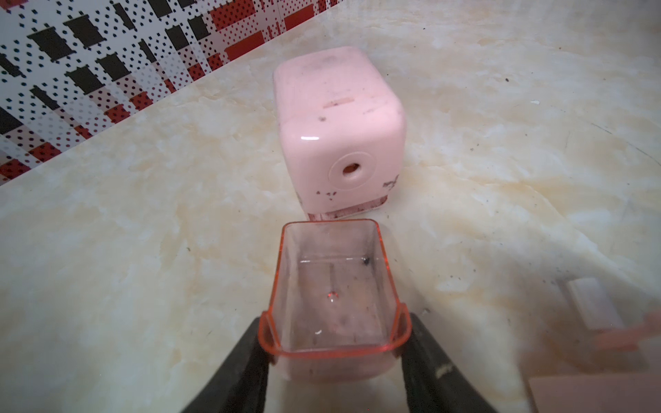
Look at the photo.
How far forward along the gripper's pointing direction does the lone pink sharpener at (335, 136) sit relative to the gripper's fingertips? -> 3.3 centimeters
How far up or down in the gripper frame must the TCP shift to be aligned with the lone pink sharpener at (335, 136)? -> up by 6.9 centimeters
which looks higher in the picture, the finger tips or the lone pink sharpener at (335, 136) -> the lone pink sharpener at (335, 136)
